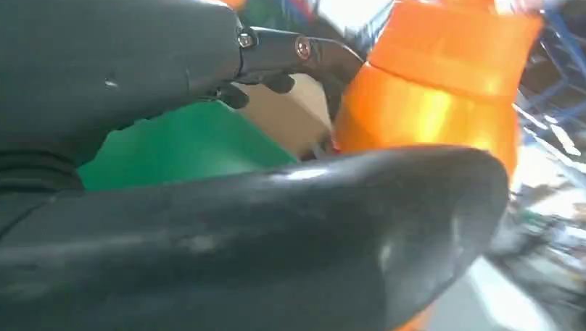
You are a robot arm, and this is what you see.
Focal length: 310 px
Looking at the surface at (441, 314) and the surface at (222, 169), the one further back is the surface at (441, 314).
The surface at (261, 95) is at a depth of 71.0 cm.
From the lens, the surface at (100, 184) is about 38.5 cm away.
